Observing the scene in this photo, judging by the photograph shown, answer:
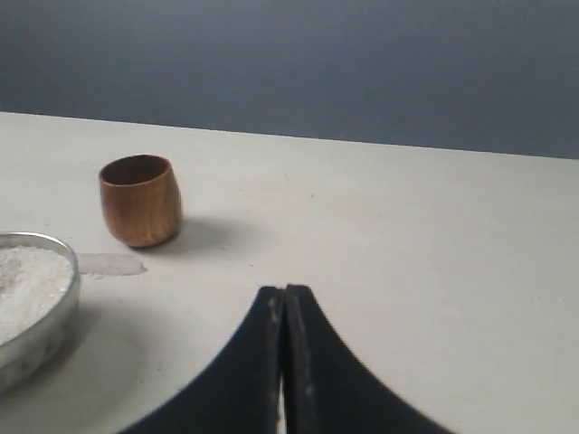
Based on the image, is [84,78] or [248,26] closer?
[248,26]

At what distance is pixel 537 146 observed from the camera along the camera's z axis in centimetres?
81.8

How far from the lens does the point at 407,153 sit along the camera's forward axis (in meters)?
0.647

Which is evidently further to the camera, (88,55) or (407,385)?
(88,55)

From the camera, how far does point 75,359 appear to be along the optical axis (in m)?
0.334

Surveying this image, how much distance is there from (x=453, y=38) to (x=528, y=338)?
0.553 meters

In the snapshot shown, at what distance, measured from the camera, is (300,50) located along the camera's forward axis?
79.5 cm

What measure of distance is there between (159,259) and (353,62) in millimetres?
526

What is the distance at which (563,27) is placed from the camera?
0.714 meters

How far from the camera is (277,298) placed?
4.17 inches

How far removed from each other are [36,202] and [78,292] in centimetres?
25.6

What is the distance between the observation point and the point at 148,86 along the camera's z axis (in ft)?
2.893

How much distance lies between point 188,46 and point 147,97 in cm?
14.2

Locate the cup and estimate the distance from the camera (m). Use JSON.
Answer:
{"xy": [141, 200], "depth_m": 0.408}

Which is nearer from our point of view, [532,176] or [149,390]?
[149,390]

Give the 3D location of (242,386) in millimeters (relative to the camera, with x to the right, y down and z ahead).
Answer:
(-7, 30, 71)

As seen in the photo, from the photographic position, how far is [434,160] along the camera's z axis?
62.4 centimetres

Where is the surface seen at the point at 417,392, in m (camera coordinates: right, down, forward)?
(0.089, 0.135, 0.311)
